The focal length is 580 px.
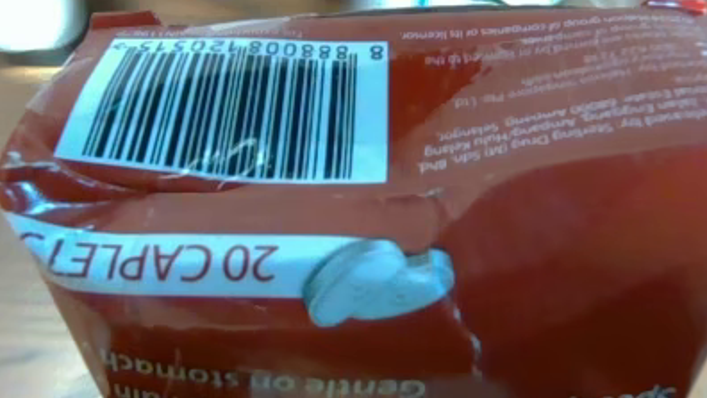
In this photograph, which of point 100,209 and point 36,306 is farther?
point 36,306

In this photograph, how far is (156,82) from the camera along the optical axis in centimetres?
6.2

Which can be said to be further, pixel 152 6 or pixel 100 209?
pixel 152 6

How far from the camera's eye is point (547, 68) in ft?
0.20

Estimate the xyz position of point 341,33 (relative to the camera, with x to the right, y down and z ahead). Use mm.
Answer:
(-1, -19, 65)

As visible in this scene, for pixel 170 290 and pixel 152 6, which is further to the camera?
pixel 152 6

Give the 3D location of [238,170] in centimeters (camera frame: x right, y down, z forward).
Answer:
(-1.1, -0.3, 5.6)

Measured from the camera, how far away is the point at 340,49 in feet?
0.21

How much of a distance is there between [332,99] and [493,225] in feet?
0.07

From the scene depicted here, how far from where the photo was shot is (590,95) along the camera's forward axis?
0.06m

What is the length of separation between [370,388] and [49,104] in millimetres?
44

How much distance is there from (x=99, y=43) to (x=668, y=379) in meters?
0.07

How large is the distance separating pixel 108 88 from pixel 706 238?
0.203ft

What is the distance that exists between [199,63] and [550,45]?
39 mm

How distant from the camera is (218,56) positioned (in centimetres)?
6.4

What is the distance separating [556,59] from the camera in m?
0.06

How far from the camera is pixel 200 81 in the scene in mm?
62

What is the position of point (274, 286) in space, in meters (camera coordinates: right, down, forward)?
(-0.007, 0.008, 0.052)

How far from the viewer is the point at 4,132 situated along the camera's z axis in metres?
0.30

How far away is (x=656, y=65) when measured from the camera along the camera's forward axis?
0.197ft

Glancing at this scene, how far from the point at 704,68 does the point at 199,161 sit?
0.174ft
